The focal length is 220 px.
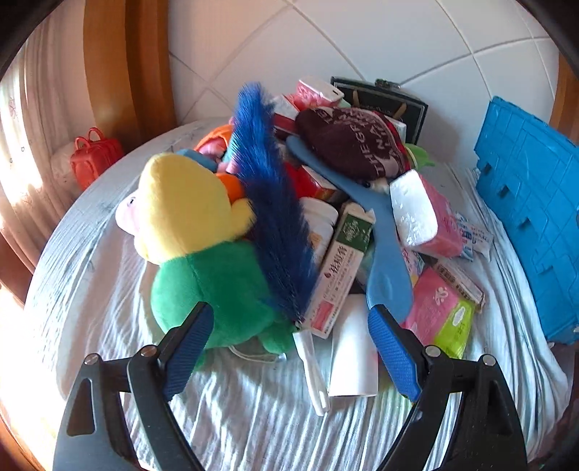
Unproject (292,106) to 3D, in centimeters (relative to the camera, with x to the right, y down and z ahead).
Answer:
(0.8, -24.7, 34.9)

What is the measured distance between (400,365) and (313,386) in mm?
131

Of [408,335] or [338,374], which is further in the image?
[338,374]

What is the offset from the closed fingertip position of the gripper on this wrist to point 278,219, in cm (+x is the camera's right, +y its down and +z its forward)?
(-0.8, -5.6, 6.6)

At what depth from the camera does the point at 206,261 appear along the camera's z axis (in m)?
0.161

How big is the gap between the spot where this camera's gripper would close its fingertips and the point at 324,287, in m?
0.083

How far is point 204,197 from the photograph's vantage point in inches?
6.35

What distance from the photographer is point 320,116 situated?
11.52 inches

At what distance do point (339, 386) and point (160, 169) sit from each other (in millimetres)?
228

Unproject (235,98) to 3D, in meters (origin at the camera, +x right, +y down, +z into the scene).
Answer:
(-0.187, -0.510, 0.650)

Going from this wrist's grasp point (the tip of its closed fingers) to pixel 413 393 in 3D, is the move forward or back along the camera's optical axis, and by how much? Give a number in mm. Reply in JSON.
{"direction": "back", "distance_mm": 75}

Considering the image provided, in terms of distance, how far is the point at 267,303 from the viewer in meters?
0.178

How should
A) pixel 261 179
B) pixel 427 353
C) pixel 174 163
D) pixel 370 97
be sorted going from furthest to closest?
pixel 370 97, pixel 261 179, pixel 174 163, pixel 427 353

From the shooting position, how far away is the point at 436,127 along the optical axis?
557 mm

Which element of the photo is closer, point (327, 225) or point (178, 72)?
point (327, 225)

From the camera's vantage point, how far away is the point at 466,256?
292 mm

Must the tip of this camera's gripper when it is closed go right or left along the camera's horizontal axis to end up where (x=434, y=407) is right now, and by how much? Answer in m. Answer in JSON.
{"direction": "right", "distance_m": 0.043}

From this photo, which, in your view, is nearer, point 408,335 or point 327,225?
point 408,335

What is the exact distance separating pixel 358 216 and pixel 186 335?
0.207m

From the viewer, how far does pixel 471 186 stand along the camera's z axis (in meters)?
0.466

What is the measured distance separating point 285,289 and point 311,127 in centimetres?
22.9

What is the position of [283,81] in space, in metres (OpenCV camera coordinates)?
(-0.017, -0.522, 0.582)

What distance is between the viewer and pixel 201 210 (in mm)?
161

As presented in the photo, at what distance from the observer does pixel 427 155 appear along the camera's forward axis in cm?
41.6

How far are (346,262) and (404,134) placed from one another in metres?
0.441

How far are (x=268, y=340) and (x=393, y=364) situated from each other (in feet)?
0.425

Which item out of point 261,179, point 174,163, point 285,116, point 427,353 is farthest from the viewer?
point 285,116
